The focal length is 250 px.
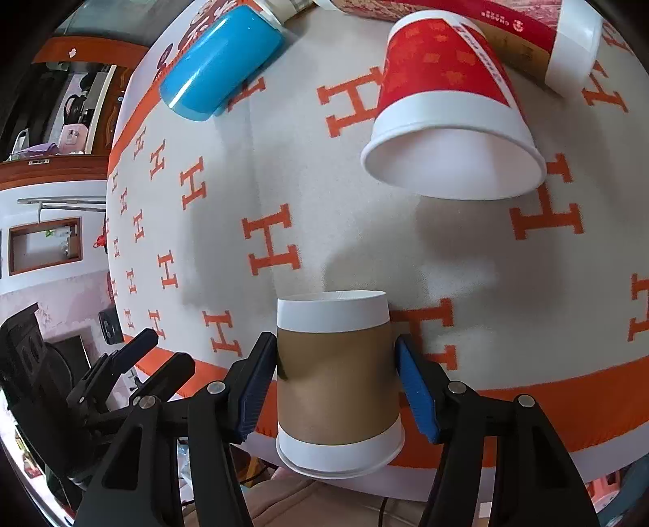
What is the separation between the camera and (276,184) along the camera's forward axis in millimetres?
163

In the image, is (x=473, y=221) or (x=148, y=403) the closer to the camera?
(x=148, y=403)

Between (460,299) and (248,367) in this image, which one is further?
(460,299)

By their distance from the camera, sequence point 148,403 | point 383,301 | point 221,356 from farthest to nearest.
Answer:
point 221,356, point 383,301, point 148,403

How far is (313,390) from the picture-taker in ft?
0.322

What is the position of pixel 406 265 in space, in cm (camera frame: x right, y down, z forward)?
(3.9, -0.7, 13.5)

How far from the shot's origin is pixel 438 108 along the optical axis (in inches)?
2.12

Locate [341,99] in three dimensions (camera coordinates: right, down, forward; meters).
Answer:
(0.004, -0.117, 0.132)

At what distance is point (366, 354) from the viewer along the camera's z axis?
0.101m

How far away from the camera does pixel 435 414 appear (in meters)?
0.067

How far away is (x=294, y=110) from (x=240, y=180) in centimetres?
7.0

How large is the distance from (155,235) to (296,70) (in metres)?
0.262

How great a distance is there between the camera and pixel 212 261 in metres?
0.208

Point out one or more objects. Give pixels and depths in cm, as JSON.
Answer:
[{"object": "brown paper cup", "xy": [336, 381], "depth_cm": 9.7}]

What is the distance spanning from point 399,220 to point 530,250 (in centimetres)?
7.6

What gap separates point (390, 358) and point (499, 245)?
82 millimetres

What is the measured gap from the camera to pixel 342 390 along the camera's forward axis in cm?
9.7

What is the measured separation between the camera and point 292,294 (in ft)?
0.564
